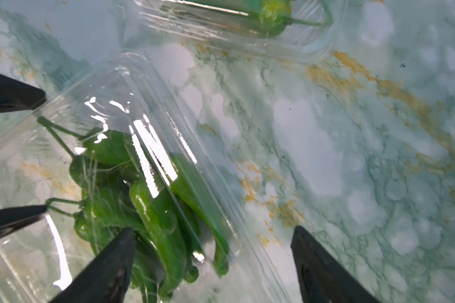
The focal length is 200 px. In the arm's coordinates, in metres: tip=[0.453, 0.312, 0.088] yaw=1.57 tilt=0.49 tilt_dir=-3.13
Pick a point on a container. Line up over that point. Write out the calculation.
Container: at (17, 179)
Going straight down, the gripper lands at: (208, 191)
Gap right in the image ≈ -0.168 m
Gap up in the image ≈ 0.006 m
Image right, in the arm's axes = (cos(yaw), sin(yaw)) = (cos(1.57), sin(1.57)) = (0.001, 1.000)
Image up, in the arm's axes = (-sin(yaw), cos(yaw)) = (-1.000, 0.001)
Move = gap right * image right + gap up * image up = -0.168 * (0.001, 1.000) + 0.006 * (-1.000, 0.001) = (-0.006, -0.168) m
Target = tip + move = (0.453, 0.312) + (-0.006, -0.168) = (0.447, 0.144) m
Length of the move = sqrt((-0.006)^2 + (-0.168)^2) = 0.168 m
Lined up to begin with (within 0.02 m)? 0.168 >= 0.02, so no
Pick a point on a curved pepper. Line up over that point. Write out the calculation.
Curved pepper: at (156, 210)
Going straight down, the gripper lands at: (208, 191)
Gap right in the image ≈ -0.032 m
Gap up in the image ≈ 0.002 m
Image right, in the arm's axes = (cos(yaw), sin(yaw)) = (cos(1.57), sin(1.57)) = (0.001, 1.000)
Image up, in the arm's axes = (-sin(yaw), cos(yaw)) = (-1.000, 0.001)
Move = gap right * image right + gap up * image up = -0.032 * (0.001, 1.000) + 0.002 * (-1.000, 0.001) = (-0.002, -0.032) m
Target = tip + move = (0.453, 0.312) + (-0.002, -0.032) = (0.451, 0.280) m
Length of the move = sqrt((-0.002)^2 + (-0.032)^2) = 0.032 m
Lined up to begin with (within 0.02 m)? 0.032 >= 0.02, so no
